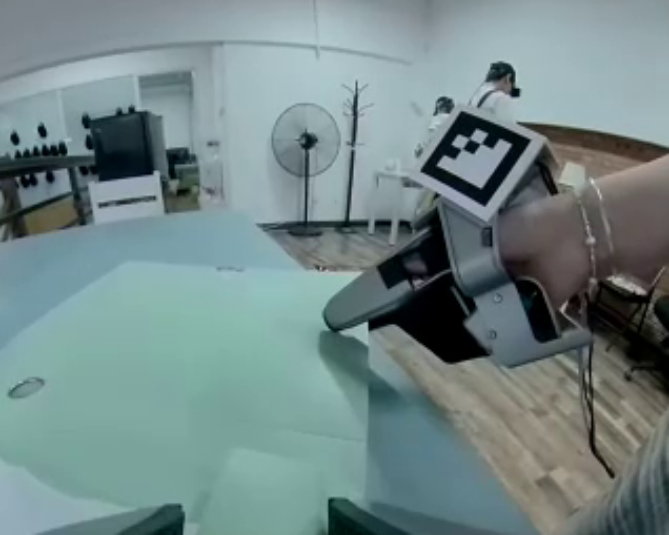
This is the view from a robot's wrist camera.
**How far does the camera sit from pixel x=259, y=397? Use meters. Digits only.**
0.18

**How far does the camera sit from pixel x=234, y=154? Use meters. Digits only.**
3.60

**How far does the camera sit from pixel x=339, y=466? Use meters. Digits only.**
0.14

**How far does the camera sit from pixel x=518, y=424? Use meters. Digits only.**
1.34

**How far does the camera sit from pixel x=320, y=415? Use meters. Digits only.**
0.18

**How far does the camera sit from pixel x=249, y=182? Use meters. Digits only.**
3.75

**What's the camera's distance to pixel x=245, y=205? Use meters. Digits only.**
3.83

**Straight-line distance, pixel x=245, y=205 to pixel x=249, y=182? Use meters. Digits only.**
0.28

